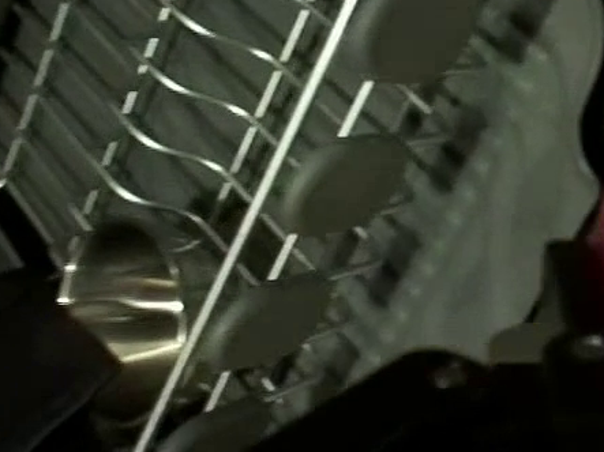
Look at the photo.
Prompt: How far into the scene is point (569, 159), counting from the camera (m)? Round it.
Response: 0.37 m.

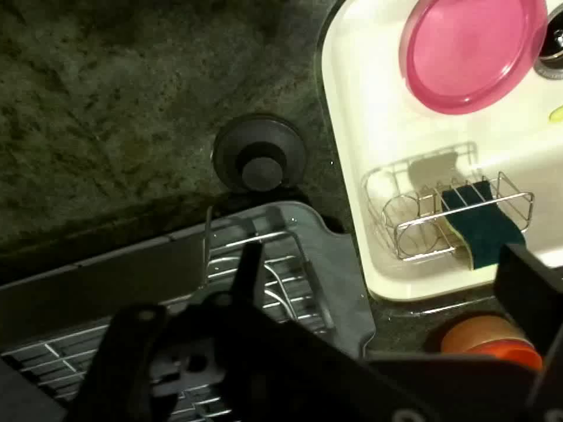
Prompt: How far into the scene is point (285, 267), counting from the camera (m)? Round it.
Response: 0.44 m.

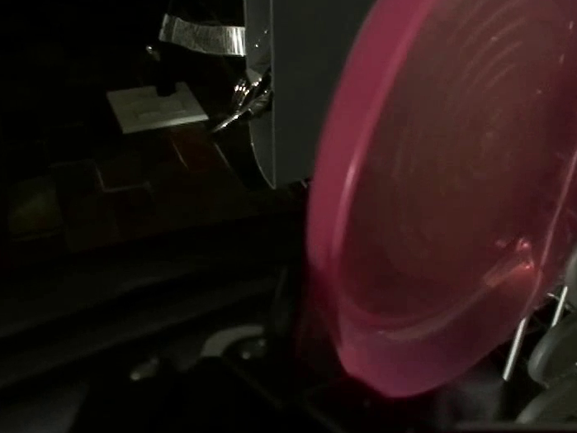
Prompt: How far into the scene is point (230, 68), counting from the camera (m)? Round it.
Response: 0.96 m.

